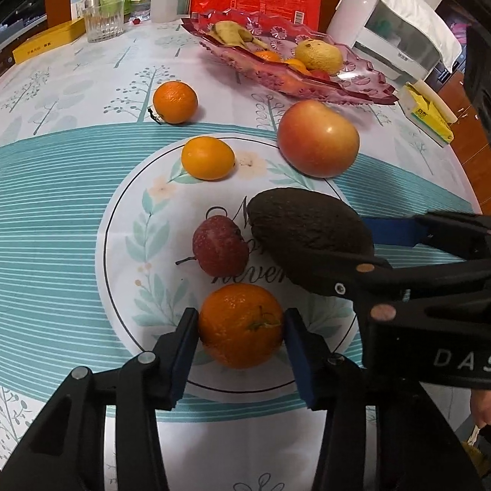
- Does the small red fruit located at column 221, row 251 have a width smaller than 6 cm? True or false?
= true
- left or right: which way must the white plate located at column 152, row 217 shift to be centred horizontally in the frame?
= right
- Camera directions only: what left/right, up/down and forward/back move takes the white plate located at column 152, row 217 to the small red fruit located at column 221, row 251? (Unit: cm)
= right: 4.9; down: 2.4; back: 3.0
